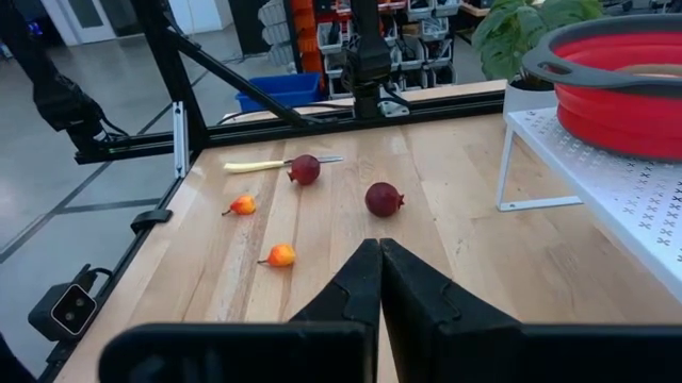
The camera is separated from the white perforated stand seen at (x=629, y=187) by 10 inches.
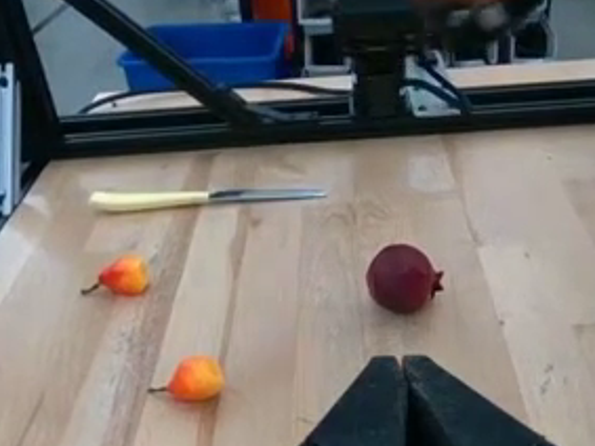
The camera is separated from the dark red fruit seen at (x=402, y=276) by 18 inches.
